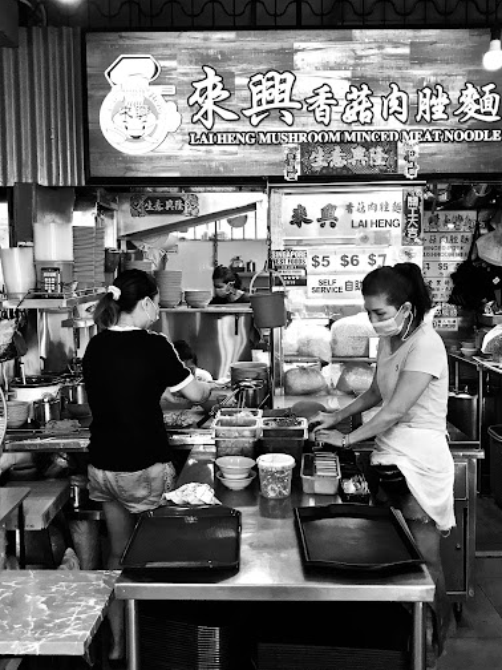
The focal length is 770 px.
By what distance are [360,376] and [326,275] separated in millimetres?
651

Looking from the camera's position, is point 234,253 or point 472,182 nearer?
point 472,182

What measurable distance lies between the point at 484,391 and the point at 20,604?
5.28 m

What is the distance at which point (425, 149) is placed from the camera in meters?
5.05

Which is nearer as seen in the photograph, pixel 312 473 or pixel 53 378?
pixel 312 473

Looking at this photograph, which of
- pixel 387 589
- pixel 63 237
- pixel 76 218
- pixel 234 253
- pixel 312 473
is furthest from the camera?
pixel 234 253

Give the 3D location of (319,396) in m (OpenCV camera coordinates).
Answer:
(0.41, 0.37, 4.65)

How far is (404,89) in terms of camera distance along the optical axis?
4.98 metres

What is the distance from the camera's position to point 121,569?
225 cm

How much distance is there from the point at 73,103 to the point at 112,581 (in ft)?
12.0

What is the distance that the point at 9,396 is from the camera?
4.46 meters

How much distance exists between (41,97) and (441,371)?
3308 millimetres

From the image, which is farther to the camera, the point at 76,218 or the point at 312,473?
the point at 76,218

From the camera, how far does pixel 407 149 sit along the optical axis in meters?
4.94

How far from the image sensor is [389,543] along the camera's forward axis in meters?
2.40

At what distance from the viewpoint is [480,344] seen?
6.79 m

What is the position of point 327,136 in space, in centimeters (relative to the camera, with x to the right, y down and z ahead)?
(50, -130, 501)

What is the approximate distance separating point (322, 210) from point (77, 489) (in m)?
2.20

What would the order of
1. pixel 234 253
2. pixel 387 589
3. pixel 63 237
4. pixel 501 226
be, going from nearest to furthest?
pixel 387 589 → pixel 63 237 → pixel 501 226 → pixel 234 253

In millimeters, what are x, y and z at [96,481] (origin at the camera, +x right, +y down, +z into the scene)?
(-742, 704, 3687)

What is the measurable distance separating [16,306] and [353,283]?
199cm

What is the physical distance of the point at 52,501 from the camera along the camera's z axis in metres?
3.83

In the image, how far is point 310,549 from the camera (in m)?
2.36
